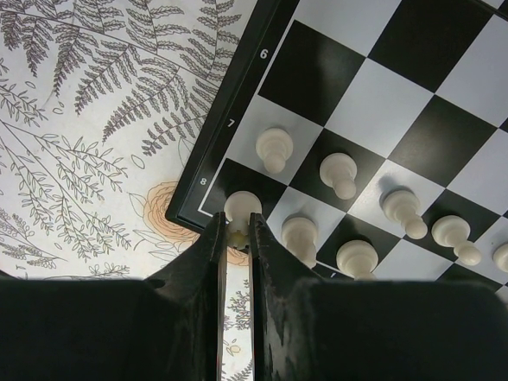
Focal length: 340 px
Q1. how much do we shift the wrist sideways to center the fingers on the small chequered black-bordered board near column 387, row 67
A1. 59 mm to the right.

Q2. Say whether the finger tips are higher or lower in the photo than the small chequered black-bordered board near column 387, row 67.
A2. Lower.

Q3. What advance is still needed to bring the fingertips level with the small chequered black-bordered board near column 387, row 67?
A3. 36 mm.

